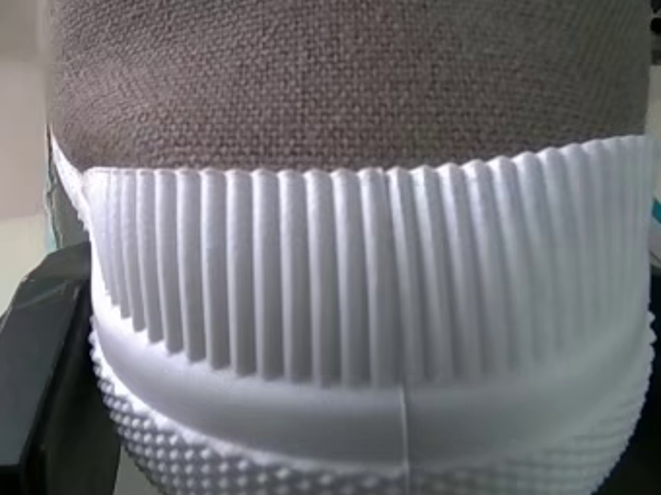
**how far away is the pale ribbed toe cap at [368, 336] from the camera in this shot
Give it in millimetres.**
57 millimetres

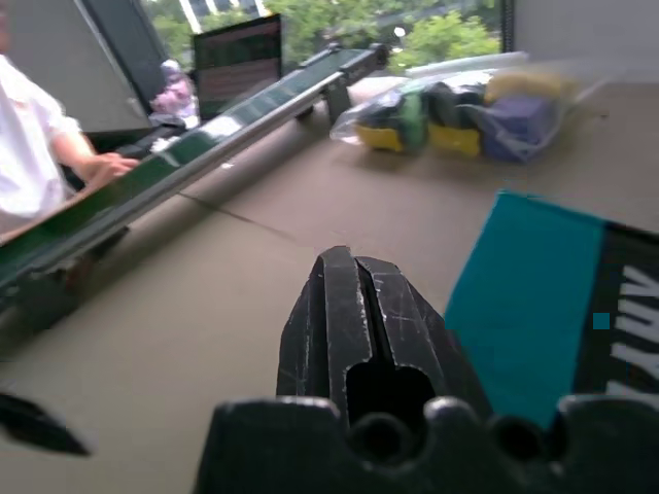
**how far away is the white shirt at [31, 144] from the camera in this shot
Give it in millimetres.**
886 millimetres

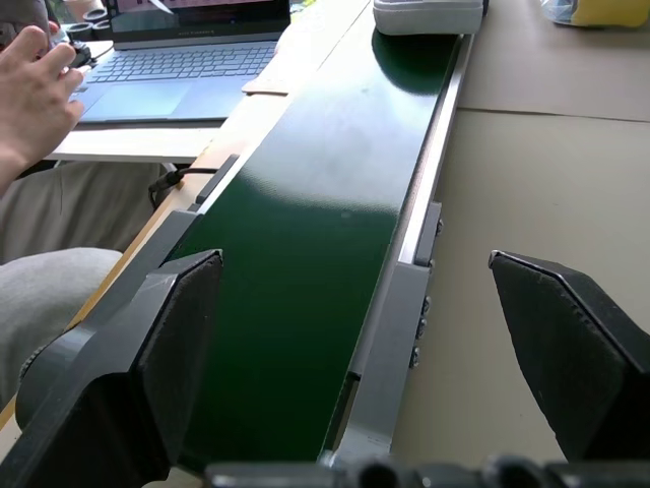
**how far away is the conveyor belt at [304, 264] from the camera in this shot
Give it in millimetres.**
151 millimetres

